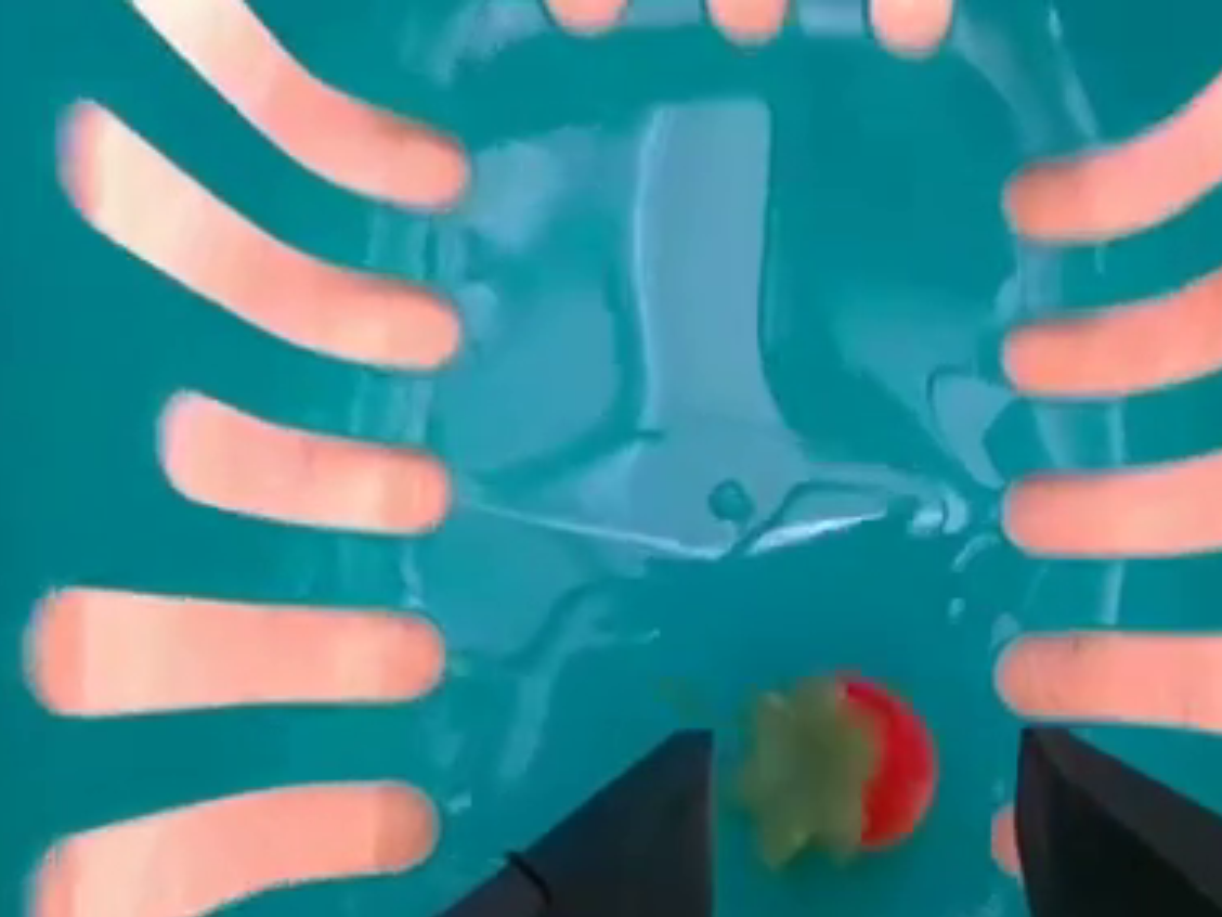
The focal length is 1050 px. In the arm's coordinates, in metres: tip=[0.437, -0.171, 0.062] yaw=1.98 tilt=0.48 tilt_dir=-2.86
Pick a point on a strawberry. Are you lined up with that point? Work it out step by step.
Strawberry: pixel (833, 772)
Going straight down, the gripper lands at: (806, 750)
Error right in the picture ≈ 0.004 m
Error up in the picture ≈ -0.004 m
Picture right, in the arm's axes = (cos(yaw), sin(yaw)) = (cos(1.98), sin(1.98)) = (-0.398, 0.917)
Picture up, in the arm's axes = (-sin(yaw), cos(yaw)) = (-0.917, -0.398)
Move = error right × picture right + error up × picture up = 0.004 × (-0.398, 0.917) + (-0.004) × (-0.917, -0.398) = (0.002, 0.005) m
Target = tip + move = (0.437, -0.171) + (0.002, 0.005) = (0.439, -0.166) m
Length of the move = √(0.002² + 0.005²) = 0.005 m
Lined up (within 0.02 m)? 0.005 < 0.02, so yes
